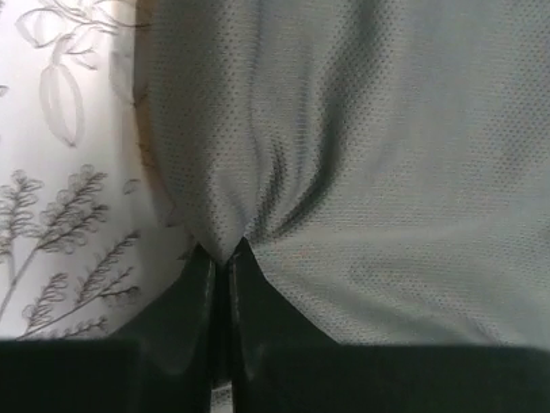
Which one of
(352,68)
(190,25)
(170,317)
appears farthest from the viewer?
(352,68)

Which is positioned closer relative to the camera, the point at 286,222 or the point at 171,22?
the point at 171,22

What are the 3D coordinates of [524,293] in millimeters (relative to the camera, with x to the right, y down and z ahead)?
(86, 30, 193)

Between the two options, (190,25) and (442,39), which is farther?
(442,39)

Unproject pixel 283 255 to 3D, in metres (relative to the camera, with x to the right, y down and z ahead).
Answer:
(0.002, 0.014, 0.152)

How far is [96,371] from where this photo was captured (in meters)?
0.032

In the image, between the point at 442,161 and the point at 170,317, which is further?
the point at 442,161

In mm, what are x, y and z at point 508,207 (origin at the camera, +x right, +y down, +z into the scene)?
(75, 0, 177)

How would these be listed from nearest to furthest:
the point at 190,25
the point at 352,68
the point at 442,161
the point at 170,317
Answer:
the point at 170,317 → the point at 190,25 → the point at 352,68 → the point at 442,161

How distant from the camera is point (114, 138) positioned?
133 millimetres

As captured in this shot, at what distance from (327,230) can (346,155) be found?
0.023m

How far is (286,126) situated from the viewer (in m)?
0.140

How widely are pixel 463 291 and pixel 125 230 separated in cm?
11.2

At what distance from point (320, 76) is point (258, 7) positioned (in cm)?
2.6

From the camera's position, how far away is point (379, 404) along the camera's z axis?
0.107 ft

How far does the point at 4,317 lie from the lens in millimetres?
135

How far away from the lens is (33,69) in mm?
121

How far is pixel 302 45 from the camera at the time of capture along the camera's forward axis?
0.454ft

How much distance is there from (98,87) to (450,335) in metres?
0.137

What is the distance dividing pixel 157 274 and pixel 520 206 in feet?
0.386

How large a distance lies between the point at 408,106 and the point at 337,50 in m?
0.026

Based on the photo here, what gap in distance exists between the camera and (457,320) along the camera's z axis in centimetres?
18.4

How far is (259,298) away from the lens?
0.098m
